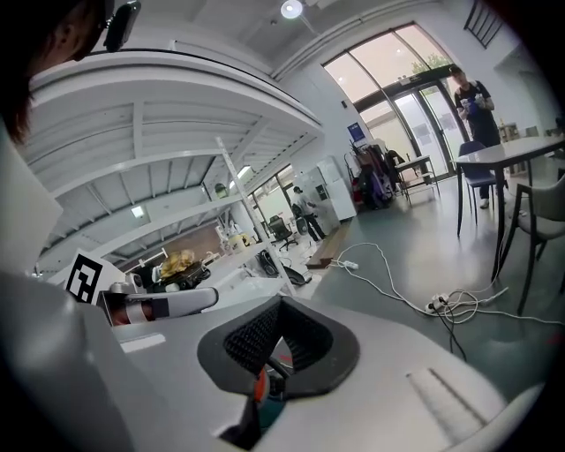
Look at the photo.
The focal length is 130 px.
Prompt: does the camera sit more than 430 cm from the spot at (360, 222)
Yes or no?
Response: no

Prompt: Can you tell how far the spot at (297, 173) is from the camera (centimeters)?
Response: 432.9 cm

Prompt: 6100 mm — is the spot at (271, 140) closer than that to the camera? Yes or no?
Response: yes

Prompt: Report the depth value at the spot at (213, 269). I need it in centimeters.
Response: 89.0 cm

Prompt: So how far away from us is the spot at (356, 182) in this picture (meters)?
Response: 3.031 m

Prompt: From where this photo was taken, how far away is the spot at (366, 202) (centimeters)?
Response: 305.1 cm

